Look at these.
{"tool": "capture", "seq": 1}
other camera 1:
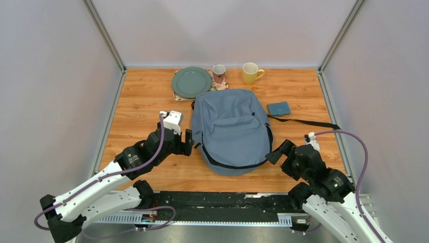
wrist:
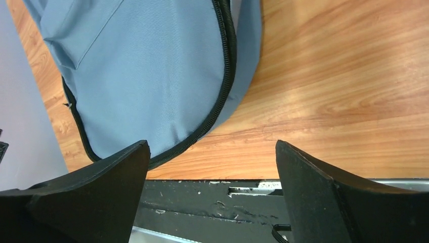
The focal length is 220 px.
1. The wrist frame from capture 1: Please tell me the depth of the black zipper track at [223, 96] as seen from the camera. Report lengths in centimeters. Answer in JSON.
{"estimate_cm": 18.4}
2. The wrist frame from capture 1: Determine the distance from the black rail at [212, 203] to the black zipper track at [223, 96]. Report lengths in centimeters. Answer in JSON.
{"estimate_cm": 22.3}
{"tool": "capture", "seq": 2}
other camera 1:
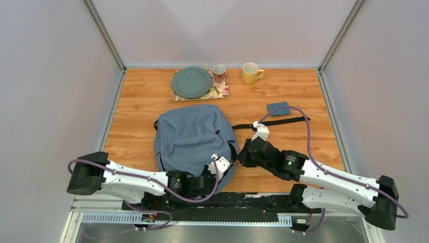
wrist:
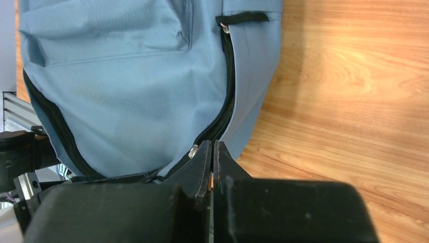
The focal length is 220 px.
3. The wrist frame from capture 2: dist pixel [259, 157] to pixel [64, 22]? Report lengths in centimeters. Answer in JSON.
{"estimate_cm": 25.8}
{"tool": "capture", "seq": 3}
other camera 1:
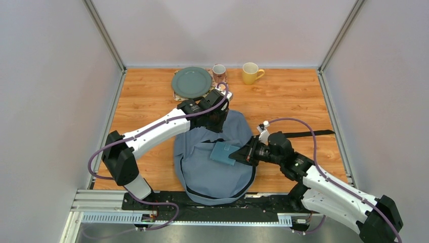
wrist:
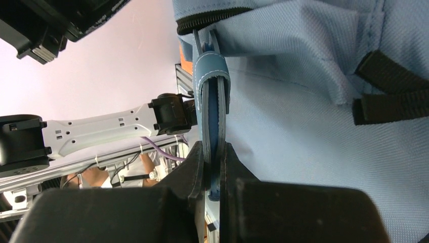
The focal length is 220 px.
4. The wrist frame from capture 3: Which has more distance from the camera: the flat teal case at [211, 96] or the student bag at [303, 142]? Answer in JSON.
{"estimate": "student bag"}
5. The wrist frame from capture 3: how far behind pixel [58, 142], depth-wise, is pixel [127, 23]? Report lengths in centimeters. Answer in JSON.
{"estimate_cm": 26.5}
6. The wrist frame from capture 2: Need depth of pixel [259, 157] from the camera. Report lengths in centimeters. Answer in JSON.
{"estimate_cm": 26.3}
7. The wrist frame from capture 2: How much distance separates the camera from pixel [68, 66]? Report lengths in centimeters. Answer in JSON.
{"estimate_cm": 25.9}
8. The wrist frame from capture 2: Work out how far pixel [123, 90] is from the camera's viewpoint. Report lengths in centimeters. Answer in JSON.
{"estimate_cm": 23.6}
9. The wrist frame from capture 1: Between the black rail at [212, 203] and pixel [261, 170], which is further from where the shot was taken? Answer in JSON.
{"estimate": "black rail at [212, 203]"}
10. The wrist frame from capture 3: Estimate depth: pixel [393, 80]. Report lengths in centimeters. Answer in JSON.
{"estimate_cm": 7.4}
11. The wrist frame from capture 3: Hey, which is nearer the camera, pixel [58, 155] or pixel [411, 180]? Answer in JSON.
{"estimate": "pixel [411, 180]"}
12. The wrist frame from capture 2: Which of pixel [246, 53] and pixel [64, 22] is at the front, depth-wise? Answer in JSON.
{"estimate": "pixel [246, 53]"}
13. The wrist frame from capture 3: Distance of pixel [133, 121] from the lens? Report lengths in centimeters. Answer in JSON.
{"estimate_cm": 43.3}
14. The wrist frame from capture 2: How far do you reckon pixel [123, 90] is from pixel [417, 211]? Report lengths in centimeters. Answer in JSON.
{"estimate_cm": 31.1}
